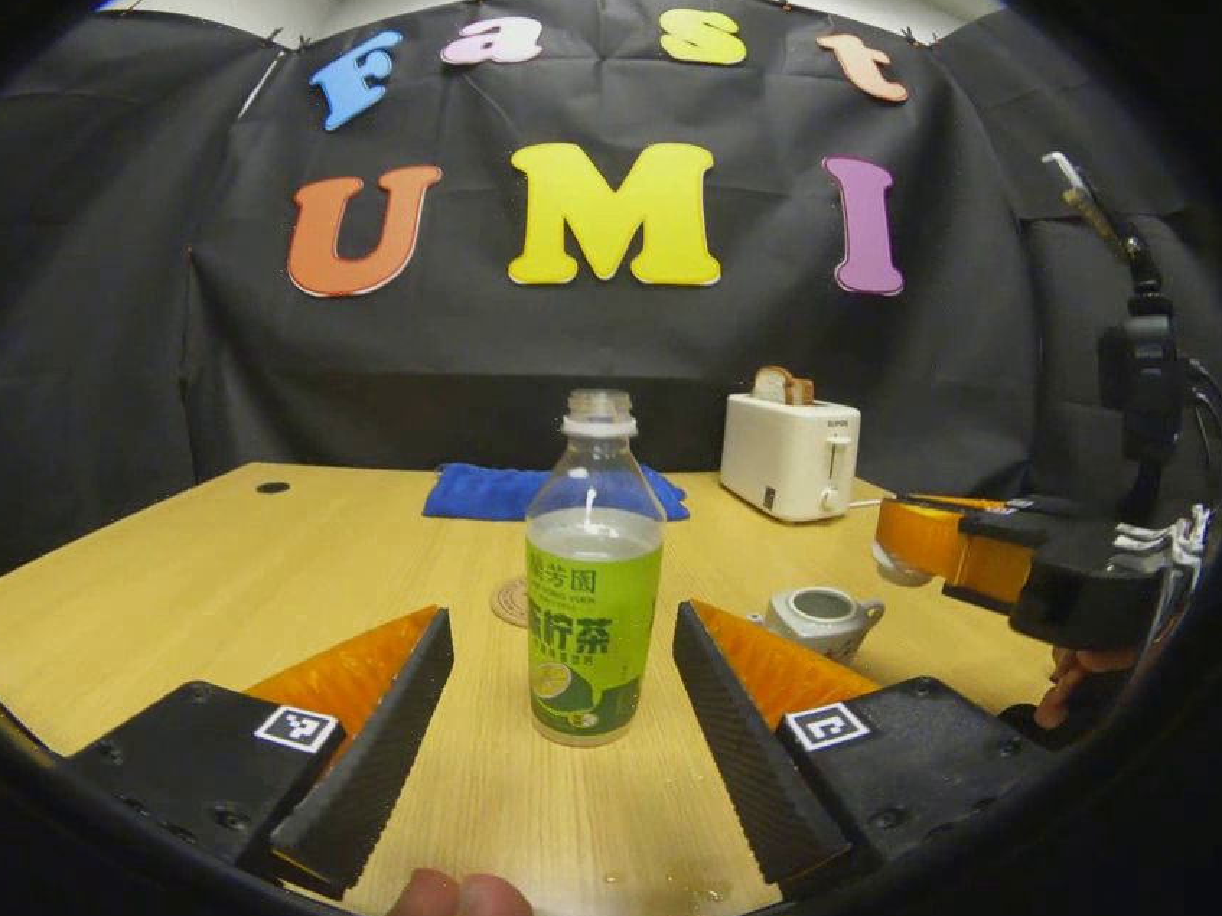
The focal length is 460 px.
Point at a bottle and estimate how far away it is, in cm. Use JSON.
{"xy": [596, 514], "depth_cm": 15.6}
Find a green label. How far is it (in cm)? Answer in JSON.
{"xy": [590, 596], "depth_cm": 15.1}
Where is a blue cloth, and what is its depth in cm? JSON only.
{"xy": [481, 492], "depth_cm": 57.2}
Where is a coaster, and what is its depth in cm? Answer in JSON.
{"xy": [507, 600], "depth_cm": 32.6}
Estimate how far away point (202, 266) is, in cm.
63.2
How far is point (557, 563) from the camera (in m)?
0.153
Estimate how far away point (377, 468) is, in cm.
72.2
